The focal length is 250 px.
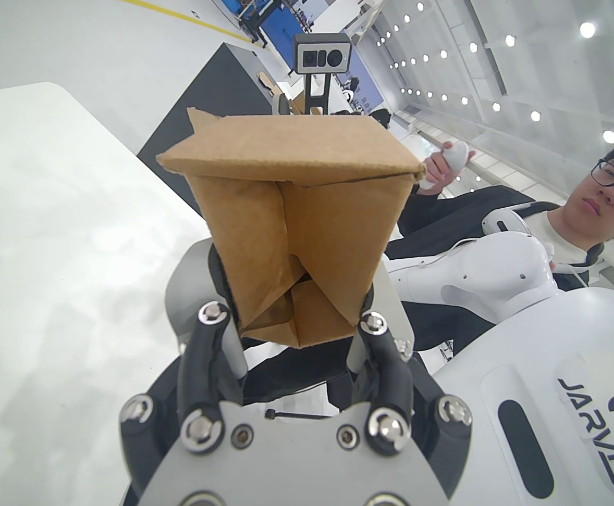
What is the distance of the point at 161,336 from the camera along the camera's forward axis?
1.486 feet

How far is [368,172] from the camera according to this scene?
71 mm

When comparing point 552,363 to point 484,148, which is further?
point 484,148

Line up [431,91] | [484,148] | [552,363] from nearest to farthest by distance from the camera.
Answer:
[552,363], [484,148], [431,91]

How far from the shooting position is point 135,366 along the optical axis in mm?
394

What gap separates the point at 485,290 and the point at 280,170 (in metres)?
0.388

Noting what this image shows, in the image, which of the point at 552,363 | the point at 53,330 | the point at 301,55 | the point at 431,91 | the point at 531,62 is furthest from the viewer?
the point at 431,91

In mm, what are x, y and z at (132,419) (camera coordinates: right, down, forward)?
(-49, 46, 63)

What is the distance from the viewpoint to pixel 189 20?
10.249 feet

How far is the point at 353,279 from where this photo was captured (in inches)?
4.11

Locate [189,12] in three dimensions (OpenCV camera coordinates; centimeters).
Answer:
(-161.0, -331.3, 324.0)

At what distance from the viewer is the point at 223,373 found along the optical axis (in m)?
0.080

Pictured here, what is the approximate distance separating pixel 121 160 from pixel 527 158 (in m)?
6.715

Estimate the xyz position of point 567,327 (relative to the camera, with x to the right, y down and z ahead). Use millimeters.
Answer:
(234, 66, 210)

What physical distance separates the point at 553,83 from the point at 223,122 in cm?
607.9

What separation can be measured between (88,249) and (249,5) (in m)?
6.707

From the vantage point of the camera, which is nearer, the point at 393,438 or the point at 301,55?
the point at 393,438

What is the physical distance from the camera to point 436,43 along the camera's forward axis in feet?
18.048

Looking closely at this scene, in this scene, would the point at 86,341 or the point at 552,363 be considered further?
the point at 86,341

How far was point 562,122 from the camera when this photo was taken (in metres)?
4.007

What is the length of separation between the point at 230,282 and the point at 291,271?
3.4 cm

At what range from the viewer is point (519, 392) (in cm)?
19.3

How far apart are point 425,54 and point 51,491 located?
827.4cm
